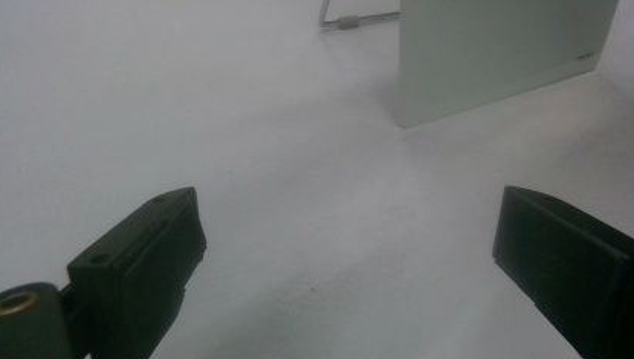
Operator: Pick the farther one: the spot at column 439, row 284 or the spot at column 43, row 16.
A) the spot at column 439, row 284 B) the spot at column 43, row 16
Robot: B) the spot at column 43, row 16
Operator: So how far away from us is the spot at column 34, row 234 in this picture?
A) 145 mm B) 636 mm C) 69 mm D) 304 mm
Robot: A) 145 mm
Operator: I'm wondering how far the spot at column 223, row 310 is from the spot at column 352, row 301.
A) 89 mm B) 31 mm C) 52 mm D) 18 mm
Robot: C) 52 mm
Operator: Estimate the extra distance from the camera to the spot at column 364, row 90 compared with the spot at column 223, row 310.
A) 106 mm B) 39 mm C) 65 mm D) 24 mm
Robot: A) 106 mm
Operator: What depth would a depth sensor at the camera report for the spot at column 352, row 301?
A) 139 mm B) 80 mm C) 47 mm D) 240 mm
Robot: A) 139 mm
